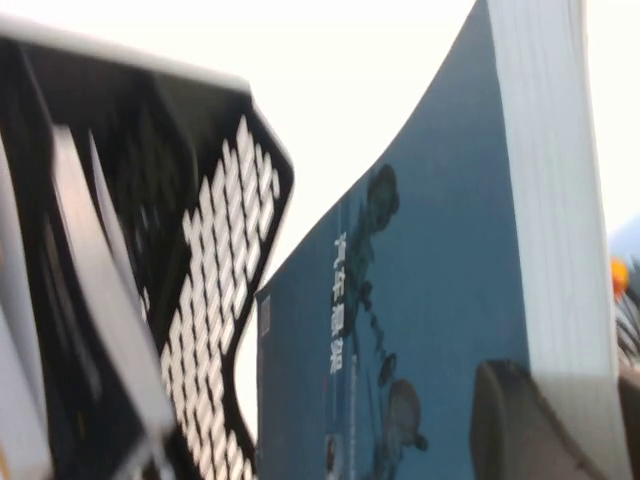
How much is the distance from the surface at column 523, row 390 to the surface at column 526, row 175 in centimeters? Estimated: 4.6 cm.
What's the depth to the surface at column 528, row 216 in centimeters? It's about 11.9 cm away.
Please report the distance between the lens and the surface at column 526, row 175. I need it in centimeters. About 12.1 cm.
What's the camera-distance offset of the surface at column 122, row 69 beyond the surface at column 524, row 163 in centimeters? The surface at column 122, row 69 is farther by 29.4 cm.
Depth ordering question: the surface at column 533, row 161 in front of the surface at column 242, row 95 relative to the camera? Yes
Less than 18 cm from the camera: is that where the surface at column 523, row 390 is? Yes
Measure the surface at column 242, row 95 to the surface at column 524, row 163, straight line. I need it in centimeters. About 38.2 cm, straight-line.
Determine the distance from the surface at column 122, row 69 to the surface at column 533, row 161. I need it in centimeters. The distance is about 35.9 cm.
